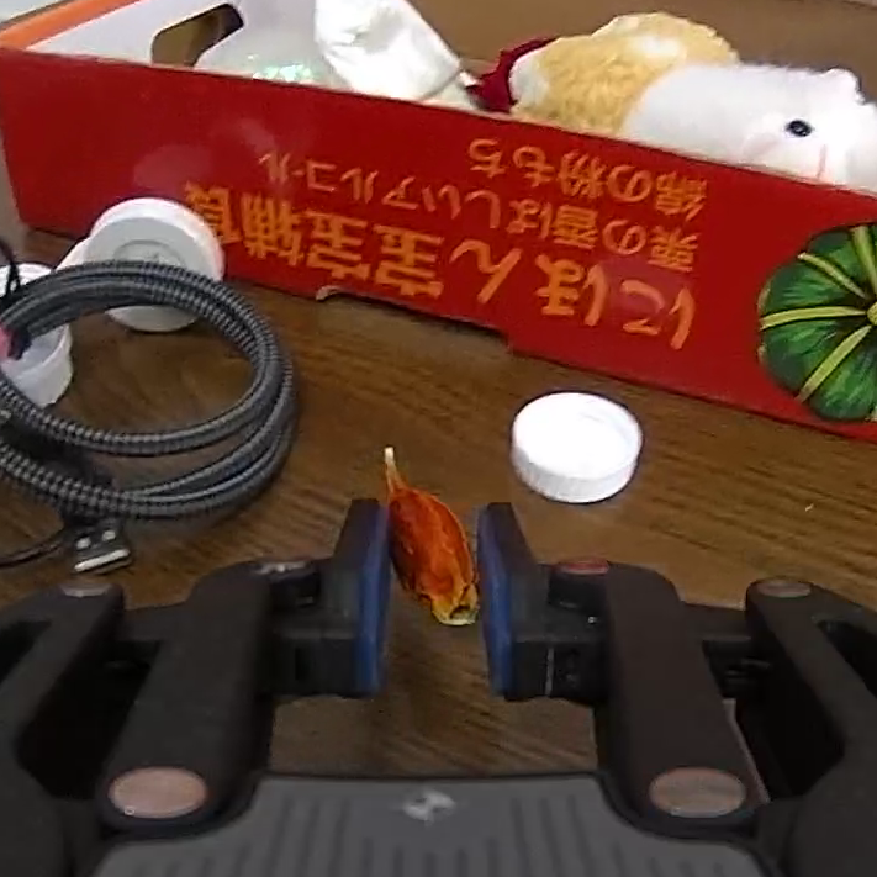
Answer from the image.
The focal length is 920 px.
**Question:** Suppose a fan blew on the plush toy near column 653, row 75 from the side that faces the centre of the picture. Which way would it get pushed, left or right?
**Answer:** Right

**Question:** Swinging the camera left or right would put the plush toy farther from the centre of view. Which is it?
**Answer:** Left

